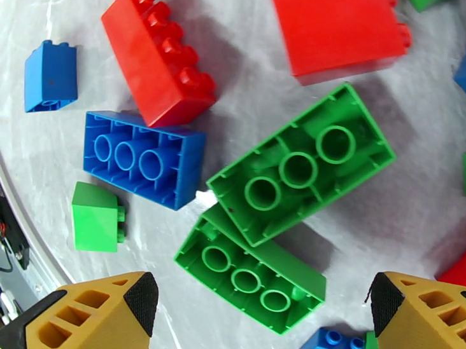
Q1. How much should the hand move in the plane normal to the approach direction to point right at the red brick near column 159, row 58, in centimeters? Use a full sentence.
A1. It's 4.0 centimetres left and 7.6 centimetres up in the gripper's frame.

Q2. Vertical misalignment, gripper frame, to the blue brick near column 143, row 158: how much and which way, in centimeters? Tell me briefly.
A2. 3.4 centimetres up in the wrist view.

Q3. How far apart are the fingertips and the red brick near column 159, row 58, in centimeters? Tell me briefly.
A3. About 9.4 centimetres from the red brick near column 159, row 58.

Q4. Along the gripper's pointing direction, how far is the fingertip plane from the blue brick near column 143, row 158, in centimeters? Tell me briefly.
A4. Estimated 3.9 centimetres.

